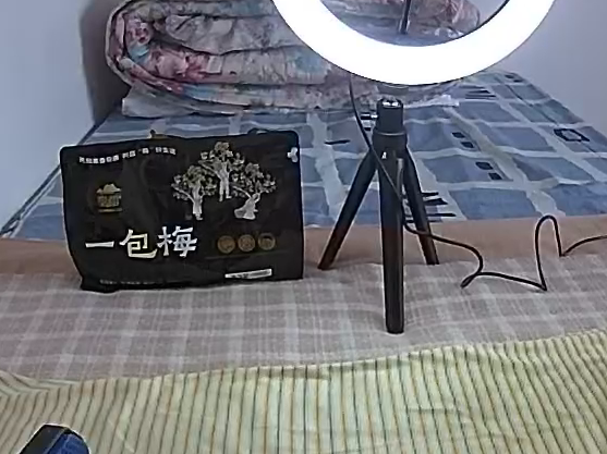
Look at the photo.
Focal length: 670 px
Query: For a narrow frame that holds only half the photo, right or left, which half should go in so the black printed bag @ (183,208) is excluded?
Result: right
Query: In a 1x2 grid whose cells are indexed by decreasing x, which cell contains the black printed bag @ (183,208), column 1 or column 0?
Result: column 1
